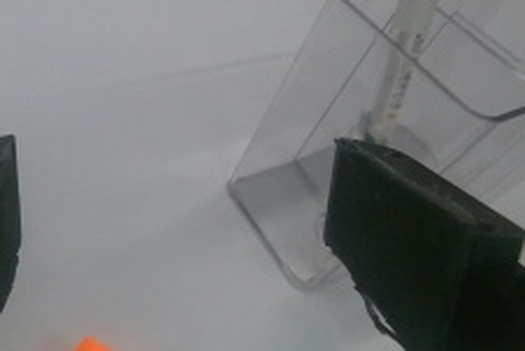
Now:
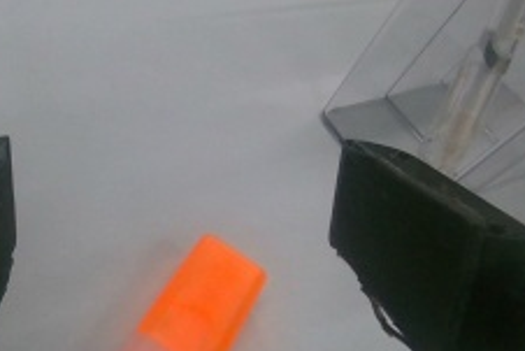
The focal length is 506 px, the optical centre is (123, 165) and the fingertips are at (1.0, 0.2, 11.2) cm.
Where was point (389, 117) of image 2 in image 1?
[296, 182]
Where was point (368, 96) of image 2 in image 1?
[276, 161]
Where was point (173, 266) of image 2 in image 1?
out of view
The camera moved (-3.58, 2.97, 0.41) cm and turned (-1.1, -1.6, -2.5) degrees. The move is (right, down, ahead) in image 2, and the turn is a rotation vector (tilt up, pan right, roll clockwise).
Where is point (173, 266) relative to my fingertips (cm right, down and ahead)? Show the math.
Match in image 1: out of view, so can't triangulate
Depth ≈ 16.9 cm
Right of the camera = (x − centre x) × depth ÷ focal length = (173 − 123) × 16.9 ÷ 506 = 1.7 cm
Down from the camera = (y − centre y) × depth ÷ focal length = (266 − 165) × 16.9 ÷ 506 = 3.4 cm
Offset = (right, down, depth) − fingertips = (1.7, 3.4, 16.9) − (1.0, 0.2, 11.2) = (0.7, 3.2, 5.7) cm
Between the fingers? no
